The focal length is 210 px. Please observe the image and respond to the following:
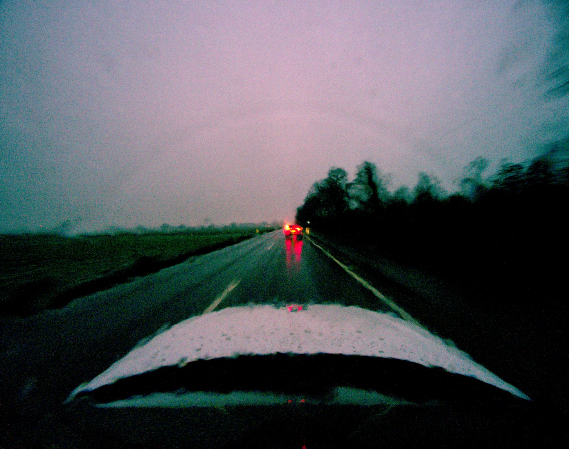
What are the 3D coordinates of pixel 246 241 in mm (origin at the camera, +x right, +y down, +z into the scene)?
(-4492, 1881, 22597)

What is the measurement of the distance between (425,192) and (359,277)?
4768cm

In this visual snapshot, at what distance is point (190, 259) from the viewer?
36.0 feet

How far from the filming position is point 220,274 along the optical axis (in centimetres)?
688

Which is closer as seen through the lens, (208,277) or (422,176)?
(208,277)

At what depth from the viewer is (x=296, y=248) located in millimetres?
23160

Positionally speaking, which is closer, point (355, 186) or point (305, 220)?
point (355, 186)

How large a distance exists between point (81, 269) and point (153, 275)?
1243 cm

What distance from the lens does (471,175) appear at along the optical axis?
36226 mm

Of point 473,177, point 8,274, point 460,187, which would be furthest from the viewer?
point 473,177

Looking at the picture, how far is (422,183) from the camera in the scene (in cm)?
4556

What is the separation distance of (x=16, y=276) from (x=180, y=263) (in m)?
12.4

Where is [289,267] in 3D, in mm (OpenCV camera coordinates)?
(49, 1555, 7575)

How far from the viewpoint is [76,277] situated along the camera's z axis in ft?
39.5

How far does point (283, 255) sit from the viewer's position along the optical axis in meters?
10.5

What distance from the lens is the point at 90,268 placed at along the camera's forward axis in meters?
14.9

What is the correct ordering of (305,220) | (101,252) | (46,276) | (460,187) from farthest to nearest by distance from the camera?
(305,220) → (101,252) → (46,276) → (460,187)

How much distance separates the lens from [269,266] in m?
7.93

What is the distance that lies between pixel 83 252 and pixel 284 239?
92.9 feet

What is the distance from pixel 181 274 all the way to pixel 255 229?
29.0 metres

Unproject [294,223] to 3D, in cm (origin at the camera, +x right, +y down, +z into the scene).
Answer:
(64, 6, 2318)

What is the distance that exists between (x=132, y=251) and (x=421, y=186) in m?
52.6

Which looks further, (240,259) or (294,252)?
(294,252)
